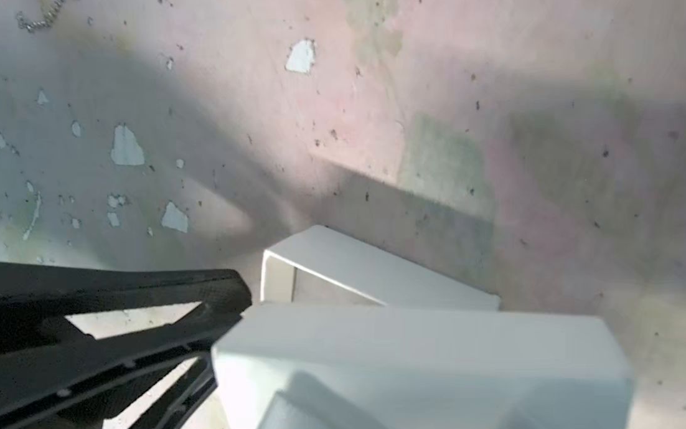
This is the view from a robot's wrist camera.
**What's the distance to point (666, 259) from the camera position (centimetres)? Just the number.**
10.6

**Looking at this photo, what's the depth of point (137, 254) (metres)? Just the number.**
0.220

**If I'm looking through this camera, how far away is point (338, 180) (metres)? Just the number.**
0.154

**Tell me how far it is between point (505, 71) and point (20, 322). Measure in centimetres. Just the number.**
16.4

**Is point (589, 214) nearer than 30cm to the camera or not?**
Yes.

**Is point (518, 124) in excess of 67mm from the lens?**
Yes.

